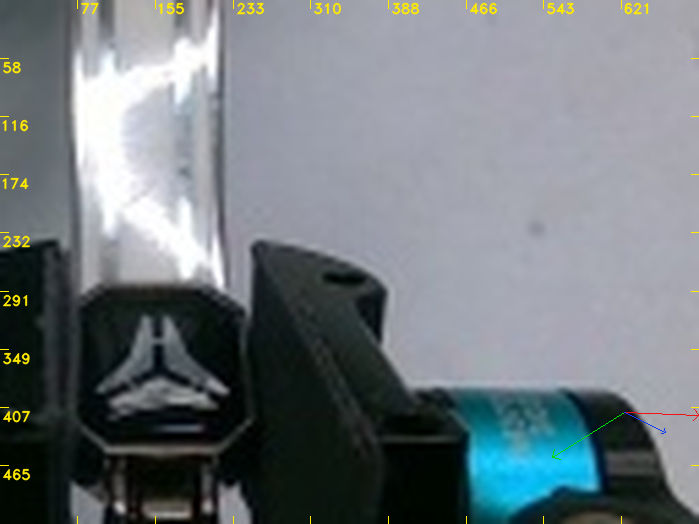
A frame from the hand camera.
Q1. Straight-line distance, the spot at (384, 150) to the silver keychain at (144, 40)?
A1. Approx. 91 mm

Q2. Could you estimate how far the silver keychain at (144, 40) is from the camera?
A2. Approx. 93 mm

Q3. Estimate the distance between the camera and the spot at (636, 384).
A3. Approx. 184 mm

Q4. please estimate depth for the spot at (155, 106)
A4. Approx. 93 mm

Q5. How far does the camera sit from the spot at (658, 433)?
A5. Approx. 183 mm

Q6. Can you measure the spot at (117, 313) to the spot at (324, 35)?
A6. Approx. 104 mm

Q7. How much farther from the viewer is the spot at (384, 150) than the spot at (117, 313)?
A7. Approx. 95 mm

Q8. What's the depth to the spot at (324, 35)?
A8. Approx. 183 mm

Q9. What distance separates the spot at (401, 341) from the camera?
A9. Approx. 176 mm

